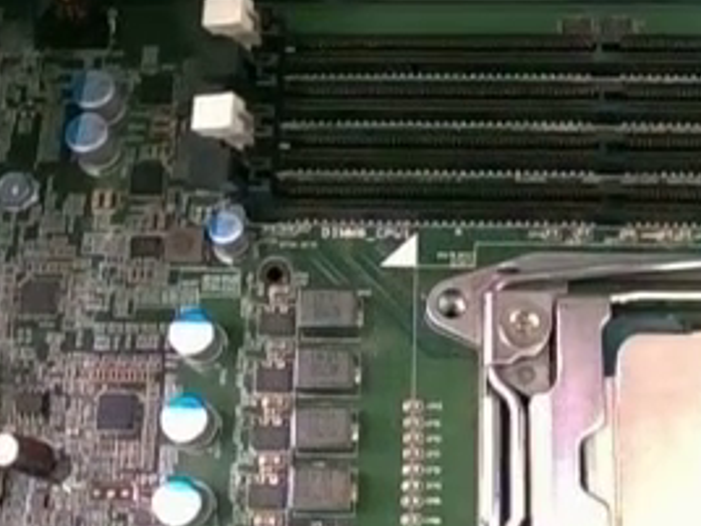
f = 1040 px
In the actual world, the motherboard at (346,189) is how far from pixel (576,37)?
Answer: The actual distance between the motherboard at (346,189) and pixel (576,37) is close to 2.1 inches.
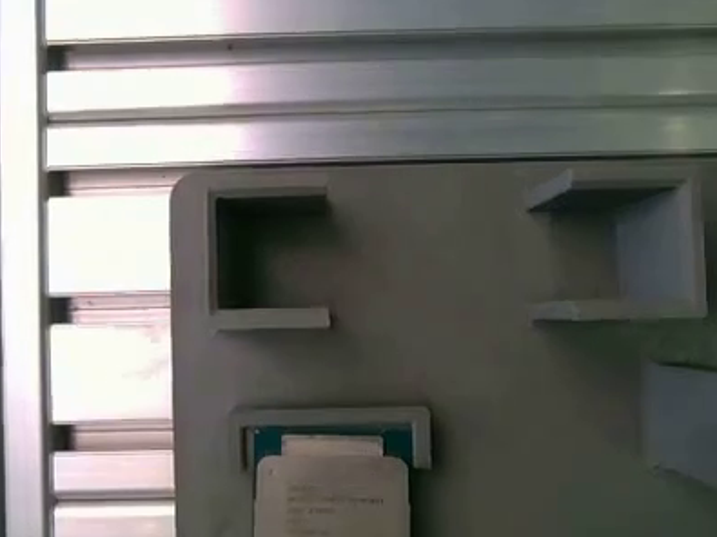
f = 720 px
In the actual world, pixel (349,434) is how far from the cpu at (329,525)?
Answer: The actual distance between pixel (349,434) and the cpu at (329,525) is close to 1.0 inches.
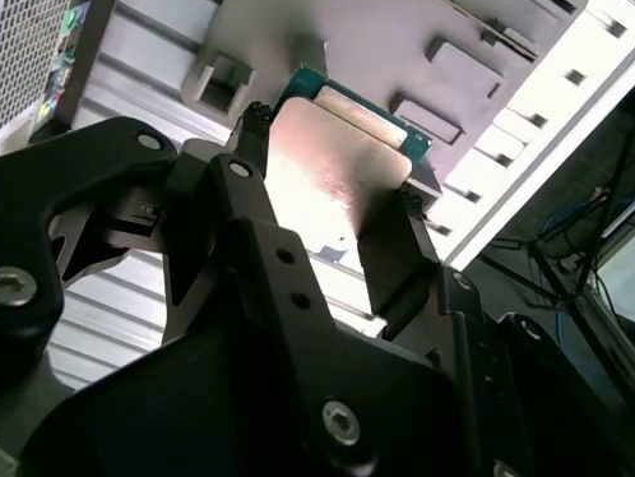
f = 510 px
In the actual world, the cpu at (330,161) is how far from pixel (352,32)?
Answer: The actual distance between the cpu at (330,161) and pixel (352,32) is close to 9.4 inches.
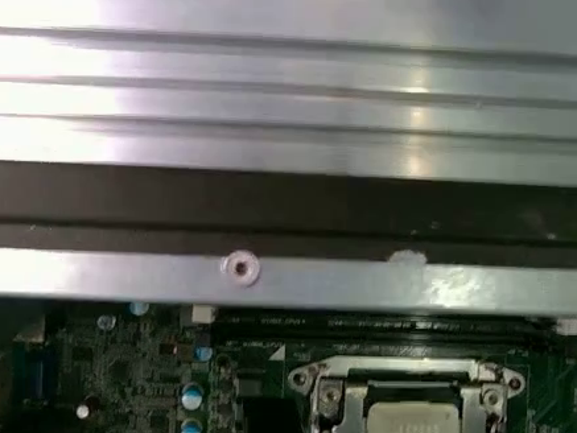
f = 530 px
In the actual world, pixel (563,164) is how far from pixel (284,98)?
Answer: The actual distance between pixel (563,164) and pixel (284,98) is close to 5.7 inches.
